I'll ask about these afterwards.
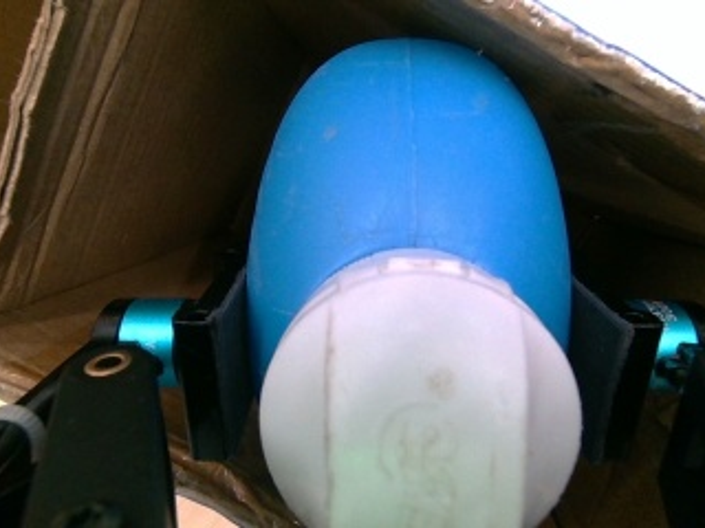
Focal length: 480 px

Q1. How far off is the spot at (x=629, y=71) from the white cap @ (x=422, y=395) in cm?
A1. 5.2 centimeters.

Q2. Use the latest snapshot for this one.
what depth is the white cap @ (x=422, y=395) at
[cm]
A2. 5.3 centimeters.

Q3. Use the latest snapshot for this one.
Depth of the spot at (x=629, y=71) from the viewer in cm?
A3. 6.5 centimeters.

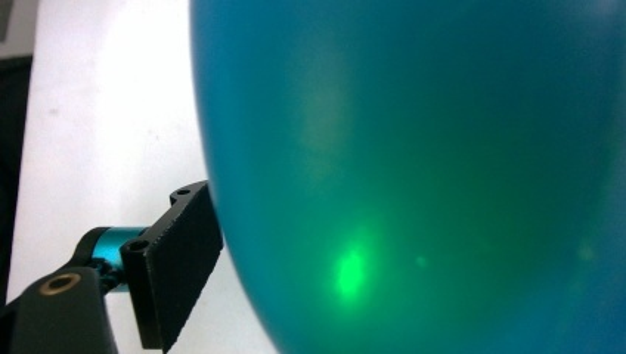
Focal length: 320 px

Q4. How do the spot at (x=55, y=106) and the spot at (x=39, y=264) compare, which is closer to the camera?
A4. The spot at (x=39, y=264).

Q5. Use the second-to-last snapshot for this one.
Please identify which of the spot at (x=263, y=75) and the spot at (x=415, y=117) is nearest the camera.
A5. The spot at (x=415, y=117).

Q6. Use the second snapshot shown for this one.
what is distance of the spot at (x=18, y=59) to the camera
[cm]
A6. 34.9 centimeters.

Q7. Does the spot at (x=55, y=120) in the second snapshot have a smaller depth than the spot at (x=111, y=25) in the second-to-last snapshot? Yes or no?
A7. No.

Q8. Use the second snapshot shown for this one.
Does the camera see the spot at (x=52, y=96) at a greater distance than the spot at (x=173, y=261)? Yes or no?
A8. Yes.

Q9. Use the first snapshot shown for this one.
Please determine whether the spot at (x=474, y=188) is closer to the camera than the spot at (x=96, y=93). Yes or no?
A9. Yes.

